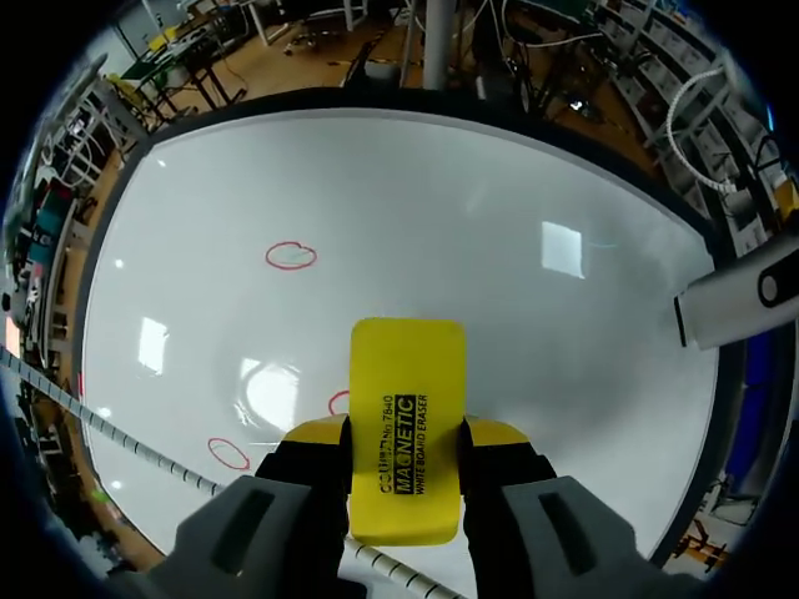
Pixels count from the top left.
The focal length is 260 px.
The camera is 16 cm above the table.
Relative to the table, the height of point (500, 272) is 0 cm.
